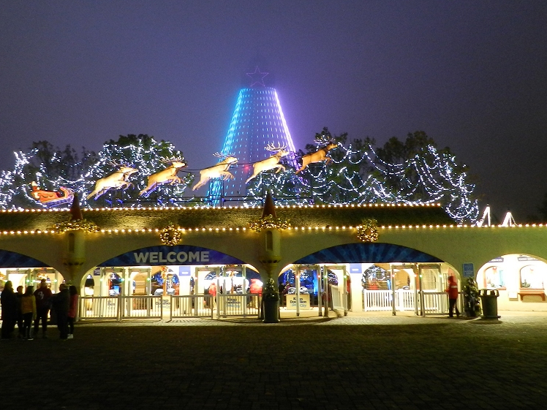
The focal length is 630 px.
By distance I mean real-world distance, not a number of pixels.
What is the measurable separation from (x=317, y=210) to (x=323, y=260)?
8.96 feet

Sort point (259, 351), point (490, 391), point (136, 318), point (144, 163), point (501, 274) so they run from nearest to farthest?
point (490, 391), point (259, 351), point (136, 318), point (501, 274), point (144, 163)

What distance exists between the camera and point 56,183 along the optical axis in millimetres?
44620

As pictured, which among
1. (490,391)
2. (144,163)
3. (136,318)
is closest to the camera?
(490,391)

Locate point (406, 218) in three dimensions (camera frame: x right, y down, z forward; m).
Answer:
(5.04, 0.49, 24.00)

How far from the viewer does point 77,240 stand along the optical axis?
22023mm

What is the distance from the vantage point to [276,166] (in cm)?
3006

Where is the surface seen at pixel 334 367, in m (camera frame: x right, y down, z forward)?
(1.01, 2.69, 10.61)

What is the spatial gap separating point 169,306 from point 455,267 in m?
10.4

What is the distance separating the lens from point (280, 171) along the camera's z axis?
115 feet

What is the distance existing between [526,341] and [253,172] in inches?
684

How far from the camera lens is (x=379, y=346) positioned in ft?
43.9

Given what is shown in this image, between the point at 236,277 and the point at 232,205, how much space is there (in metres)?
3.71

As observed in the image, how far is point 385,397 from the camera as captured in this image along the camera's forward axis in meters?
8.12

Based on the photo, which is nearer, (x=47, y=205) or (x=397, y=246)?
(x=397, y=246)

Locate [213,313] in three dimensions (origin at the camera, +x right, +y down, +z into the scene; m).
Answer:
(-2.10, 3.79, 22.32)

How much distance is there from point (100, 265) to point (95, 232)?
1.25 meters

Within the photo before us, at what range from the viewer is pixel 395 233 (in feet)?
74.4

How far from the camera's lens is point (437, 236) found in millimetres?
22643

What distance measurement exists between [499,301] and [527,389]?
18.0 meters

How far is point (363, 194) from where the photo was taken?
4174 cm

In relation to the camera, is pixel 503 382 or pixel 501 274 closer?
pixel 503 382

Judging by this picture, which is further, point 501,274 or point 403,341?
point 501,274
